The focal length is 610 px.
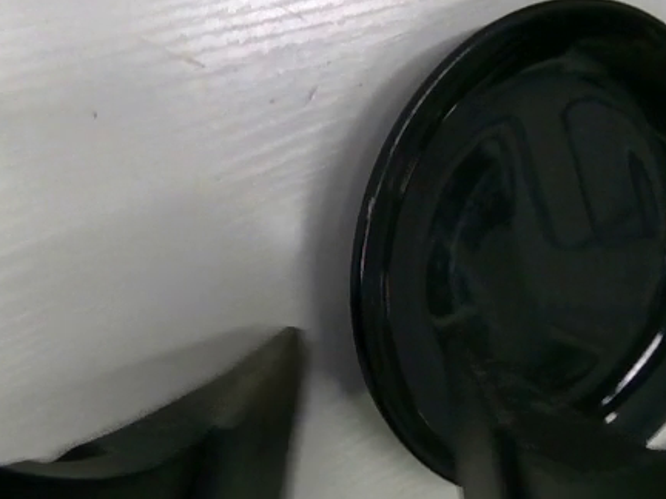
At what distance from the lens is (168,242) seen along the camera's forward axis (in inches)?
5.69

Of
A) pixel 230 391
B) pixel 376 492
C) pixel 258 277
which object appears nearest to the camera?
pixel 230 391

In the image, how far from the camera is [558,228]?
178 millimetres

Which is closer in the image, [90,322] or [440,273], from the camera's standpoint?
[90,322]

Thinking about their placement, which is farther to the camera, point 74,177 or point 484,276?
point 484,276

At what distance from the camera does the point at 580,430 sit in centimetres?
8.1

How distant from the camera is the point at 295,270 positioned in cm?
15.7

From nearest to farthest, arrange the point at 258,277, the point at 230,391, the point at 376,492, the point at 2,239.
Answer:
the point at 230,391, the point at 2,239, the point at 258,277, the point at 376,492

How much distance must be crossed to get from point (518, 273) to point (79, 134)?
120 millimetres

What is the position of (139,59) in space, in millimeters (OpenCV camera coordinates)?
(-41, -41, 137)

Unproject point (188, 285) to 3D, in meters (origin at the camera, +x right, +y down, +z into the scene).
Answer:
(-0.034, 0.009, 0.147)

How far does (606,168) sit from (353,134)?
83 mm

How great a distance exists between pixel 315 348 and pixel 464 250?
0.162 ft

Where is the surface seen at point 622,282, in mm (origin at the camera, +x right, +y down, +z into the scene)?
(96, 11, 191)

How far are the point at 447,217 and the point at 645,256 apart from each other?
81 mm

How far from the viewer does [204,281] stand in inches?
5.86

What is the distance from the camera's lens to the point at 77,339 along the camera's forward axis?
5.52 inches

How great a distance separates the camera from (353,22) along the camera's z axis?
153 millimetres

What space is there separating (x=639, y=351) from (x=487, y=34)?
122mm

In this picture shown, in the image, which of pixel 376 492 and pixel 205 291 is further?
pixel 376 492

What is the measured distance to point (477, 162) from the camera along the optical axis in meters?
0.16

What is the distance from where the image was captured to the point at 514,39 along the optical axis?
152 mm

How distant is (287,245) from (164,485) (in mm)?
92
